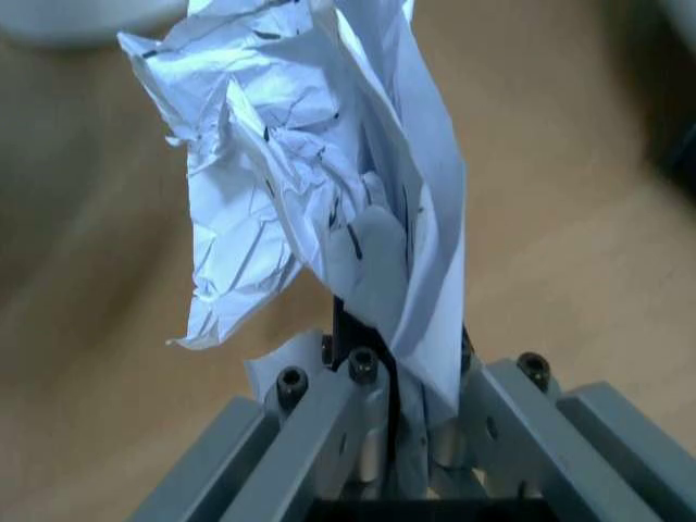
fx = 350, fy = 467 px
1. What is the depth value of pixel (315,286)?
approximately 24 cm
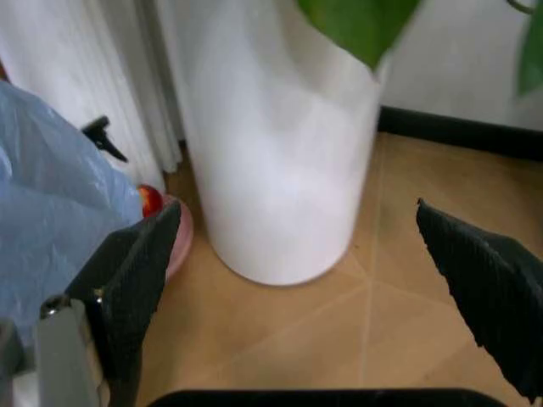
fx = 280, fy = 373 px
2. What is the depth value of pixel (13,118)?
approximately 24 cm
